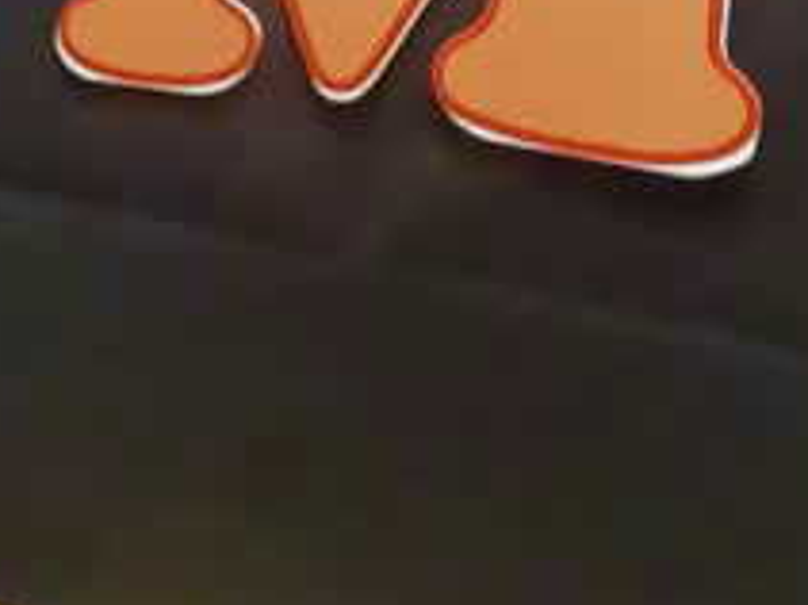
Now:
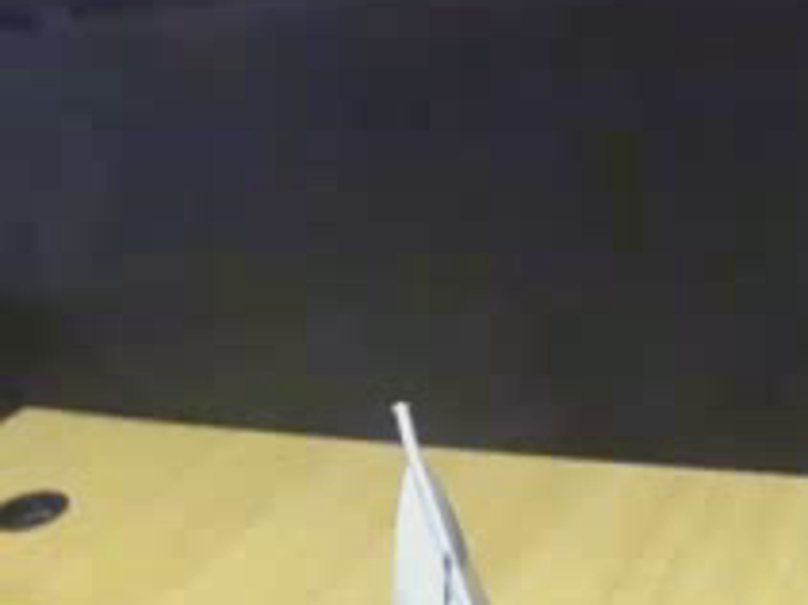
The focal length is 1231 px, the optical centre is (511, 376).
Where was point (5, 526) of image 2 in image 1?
out of view
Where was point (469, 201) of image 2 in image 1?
[167, 424]
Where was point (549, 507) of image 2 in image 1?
out of view
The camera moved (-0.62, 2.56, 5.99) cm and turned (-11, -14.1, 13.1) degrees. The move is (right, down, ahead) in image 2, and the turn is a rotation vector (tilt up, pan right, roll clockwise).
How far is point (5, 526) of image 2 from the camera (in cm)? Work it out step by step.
Same point in image 1: out of view, so can't triangulate
Depth by eye: about 70.1 cm
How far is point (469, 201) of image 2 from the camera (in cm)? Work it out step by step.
Same point in image 1: (167, 424)
Lens distortion: too large to triangulate
Depth by eye: about 60.2 cm
